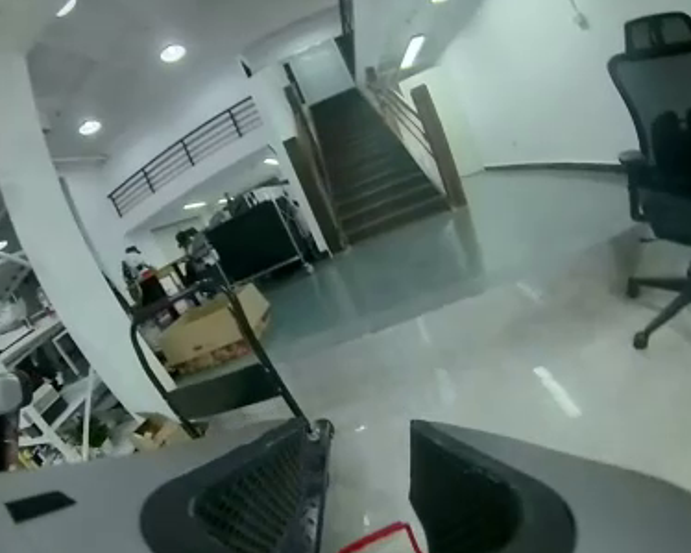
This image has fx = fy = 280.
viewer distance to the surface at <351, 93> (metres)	5.76
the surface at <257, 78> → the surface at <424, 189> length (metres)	2.28
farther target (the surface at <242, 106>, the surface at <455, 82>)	surface at <242, 106>
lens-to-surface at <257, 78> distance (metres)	2.72
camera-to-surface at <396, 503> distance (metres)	0.74
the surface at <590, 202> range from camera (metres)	1.47
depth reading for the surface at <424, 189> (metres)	3.11
